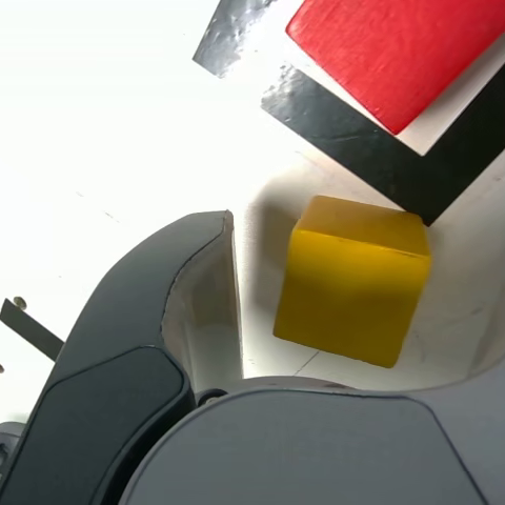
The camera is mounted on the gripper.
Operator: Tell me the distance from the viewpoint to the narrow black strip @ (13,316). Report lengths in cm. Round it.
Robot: 24 cm
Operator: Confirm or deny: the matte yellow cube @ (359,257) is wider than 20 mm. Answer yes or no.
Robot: yes
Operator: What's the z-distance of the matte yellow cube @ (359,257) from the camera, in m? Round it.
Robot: 0.12 m
